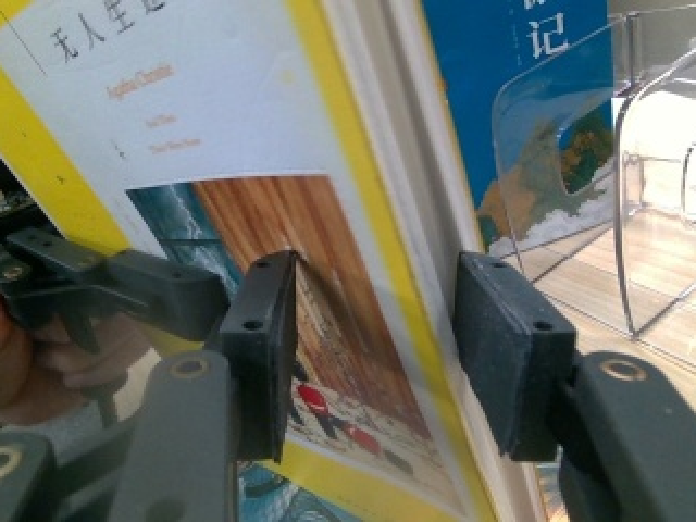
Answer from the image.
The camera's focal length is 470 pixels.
Looking through the camera, the spot at 188,109 is about 10 cm away.
The estimated depth of the spot at 494,64 from the camera is 31 cm.
Depth-wise, of the spot at 490,462 and the spot at 409,183, the nearer is the spot at 409,183.
The spot at 394,151 sits 8 cm from the camera.
Comparing the spot at 694,362 with the spot at 229,172, the nearer to the camera is the spot at 229,172.
The estimated distance from the spot at 409,183 to the spot at 188,109 is 5 cm.
Between the spot at 229,172 and the spot at 490,462, the distance is 10 cm.
The spot at 394,151 and the spot at 694,362 are 26 cm apart.
